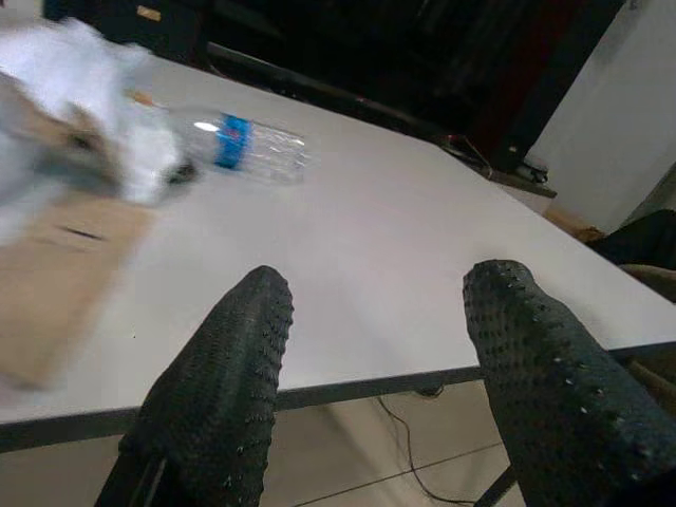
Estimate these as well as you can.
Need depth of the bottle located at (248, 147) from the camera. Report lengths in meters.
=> About 0.418 m
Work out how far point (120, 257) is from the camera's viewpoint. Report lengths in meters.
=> About 0.246 m
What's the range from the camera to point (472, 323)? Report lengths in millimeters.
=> About 99 mm
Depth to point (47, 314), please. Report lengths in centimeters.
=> About 19.4 cm
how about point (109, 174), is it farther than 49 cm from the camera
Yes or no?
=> No
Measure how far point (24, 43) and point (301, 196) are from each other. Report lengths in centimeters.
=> About 24.7 cm
